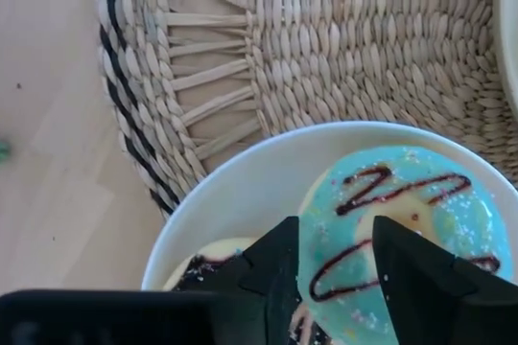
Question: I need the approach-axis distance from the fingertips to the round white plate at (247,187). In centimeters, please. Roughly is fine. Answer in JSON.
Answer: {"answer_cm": 3}

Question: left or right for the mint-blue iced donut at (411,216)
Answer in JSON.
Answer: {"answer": "right"}

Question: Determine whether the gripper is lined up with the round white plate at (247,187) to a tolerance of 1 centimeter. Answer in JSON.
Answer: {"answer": false}

